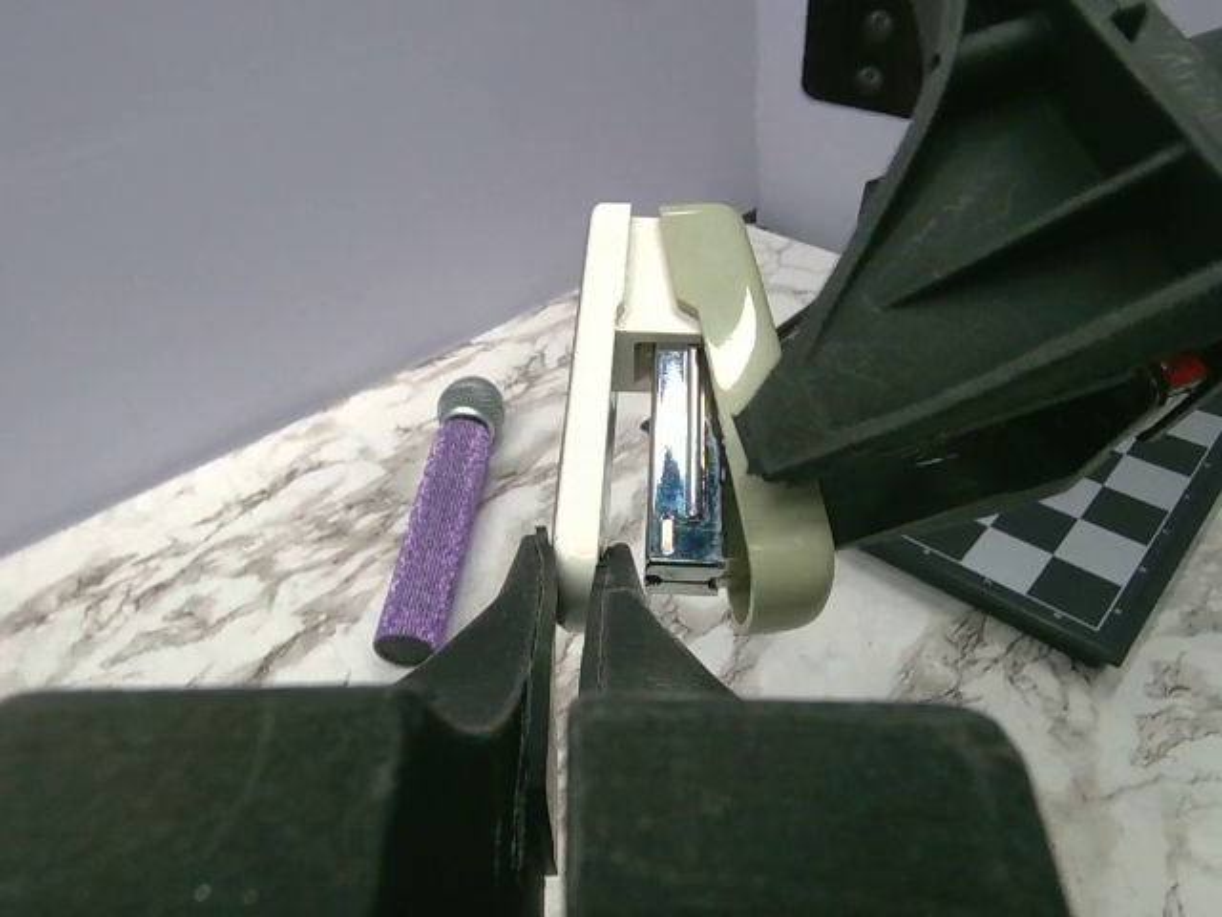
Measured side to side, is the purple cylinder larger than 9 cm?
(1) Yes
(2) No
2
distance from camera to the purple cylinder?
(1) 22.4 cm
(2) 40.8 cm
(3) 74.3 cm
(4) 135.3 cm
2
